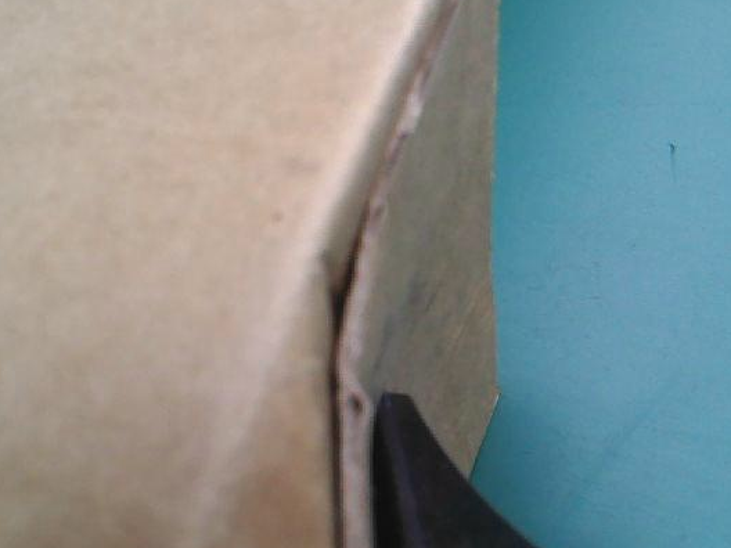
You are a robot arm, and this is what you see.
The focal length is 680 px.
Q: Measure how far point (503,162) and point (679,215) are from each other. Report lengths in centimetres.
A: Approximately 6.4cm.
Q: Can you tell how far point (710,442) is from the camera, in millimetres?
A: It's 211mm away.
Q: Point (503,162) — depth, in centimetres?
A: Somewhere near 26.4cm.
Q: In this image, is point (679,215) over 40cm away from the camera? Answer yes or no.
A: No.
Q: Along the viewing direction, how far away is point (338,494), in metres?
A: About 0.082m from the camera.
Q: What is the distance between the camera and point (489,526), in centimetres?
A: Its depth is about 7.9cm.
